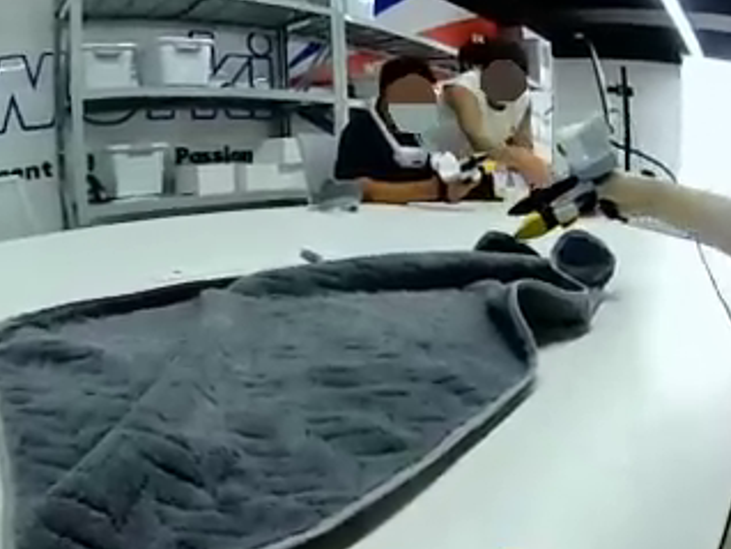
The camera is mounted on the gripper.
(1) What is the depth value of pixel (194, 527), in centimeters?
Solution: 16 cm
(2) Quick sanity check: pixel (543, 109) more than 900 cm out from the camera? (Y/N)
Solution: N
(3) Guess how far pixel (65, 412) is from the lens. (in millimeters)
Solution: 221 mm
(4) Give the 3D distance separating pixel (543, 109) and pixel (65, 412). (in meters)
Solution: 6.03 m
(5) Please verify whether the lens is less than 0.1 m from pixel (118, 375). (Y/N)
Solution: N
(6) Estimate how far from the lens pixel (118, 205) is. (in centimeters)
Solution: 227 cm
